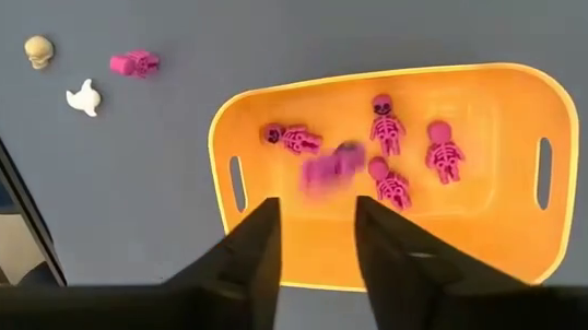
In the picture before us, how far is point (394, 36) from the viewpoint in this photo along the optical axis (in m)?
0.191

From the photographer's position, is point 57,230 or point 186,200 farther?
point 57,230

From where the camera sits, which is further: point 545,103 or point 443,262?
point 545,103

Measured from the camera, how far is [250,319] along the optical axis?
58 millimetres

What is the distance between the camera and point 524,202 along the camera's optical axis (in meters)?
0.175

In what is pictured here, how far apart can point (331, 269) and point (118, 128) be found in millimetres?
182

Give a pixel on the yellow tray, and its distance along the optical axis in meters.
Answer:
(395, 73), 0.162 meters

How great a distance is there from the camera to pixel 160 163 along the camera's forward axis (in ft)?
0.841

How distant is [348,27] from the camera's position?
195mm

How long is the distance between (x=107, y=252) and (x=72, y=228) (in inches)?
1.50

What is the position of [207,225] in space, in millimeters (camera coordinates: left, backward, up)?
(65, -265, -45)

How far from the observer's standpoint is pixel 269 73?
0.704ft

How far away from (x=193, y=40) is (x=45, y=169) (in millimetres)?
181

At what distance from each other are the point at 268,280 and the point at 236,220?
121 mm

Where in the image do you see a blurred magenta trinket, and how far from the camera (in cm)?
(330, 168), 22.1 cm

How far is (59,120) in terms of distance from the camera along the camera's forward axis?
0.267m

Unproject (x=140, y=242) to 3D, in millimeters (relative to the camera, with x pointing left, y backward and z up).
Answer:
(126, -288, -63)

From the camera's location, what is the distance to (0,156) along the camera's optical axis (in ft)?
0.973

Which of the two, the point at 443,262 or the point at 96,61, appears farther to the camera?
the point at 96,61
